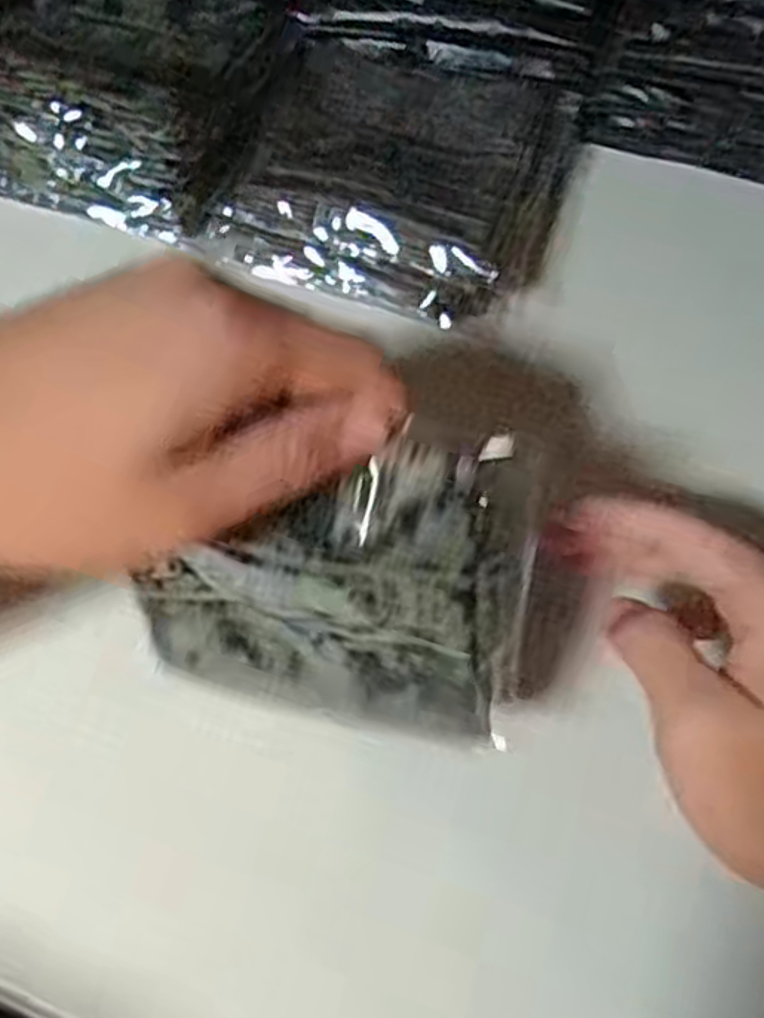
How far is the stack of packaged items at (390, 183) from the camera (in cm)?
48.7
